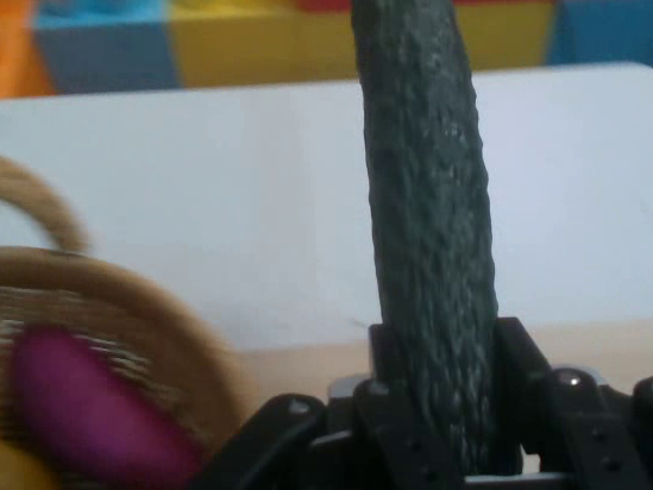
Give me the depth of the basket located at 114,305.
It's 0.348 meters away.
How far does the camera sit from the magenta vegetable located at 89,403?
About 0.325 meters.
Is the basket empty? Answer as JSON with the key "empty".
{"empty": false}
Tell me the distance from the viewpoint to the cucumber located at 426,231.
0.157 meters or so.
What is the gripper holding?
The gripper is holding a dark green, bumpy cucumber.
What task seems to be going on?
Moving vegetables to or from a basket
